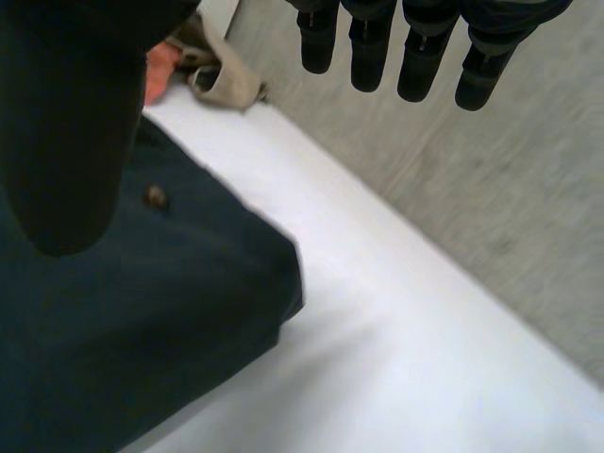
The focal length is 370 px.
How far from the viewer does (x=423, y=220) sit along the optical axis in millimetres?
657

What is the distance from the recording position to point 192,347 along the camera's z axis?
193mm

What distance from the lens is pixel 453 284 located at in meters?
0.55

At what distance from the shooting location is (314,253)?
40.5cm

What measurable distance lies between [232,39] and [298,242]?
71.8cm

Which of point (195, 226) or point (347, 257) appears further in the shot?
point (347, 257)

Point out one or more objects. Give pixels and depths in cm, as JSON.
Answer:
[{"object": "garment", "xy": [142, 320], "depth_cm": 17.8}]

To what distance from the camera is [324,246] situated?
1.401 feet

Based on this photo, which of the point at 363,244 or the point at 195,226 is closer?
the point at 195,226

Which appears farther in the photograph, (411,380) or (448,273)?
(448,273)

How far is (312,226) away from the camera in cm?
45.3

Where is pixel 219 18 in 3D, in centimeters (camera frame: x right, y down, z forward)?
(-18.7, -48.3, 87.0)

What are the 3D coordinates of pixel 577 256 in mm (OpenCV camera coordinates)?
(395, 47, 523)

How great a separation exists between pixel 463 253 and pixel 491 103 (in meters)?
0.24

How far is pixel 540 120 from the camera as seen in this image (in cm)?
53.7

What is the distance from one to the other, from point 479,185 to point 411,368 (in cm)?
37.7

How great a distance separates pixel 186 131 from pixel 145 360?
37.4 centimetres

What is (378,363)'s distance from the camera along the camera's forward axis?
0.31 m
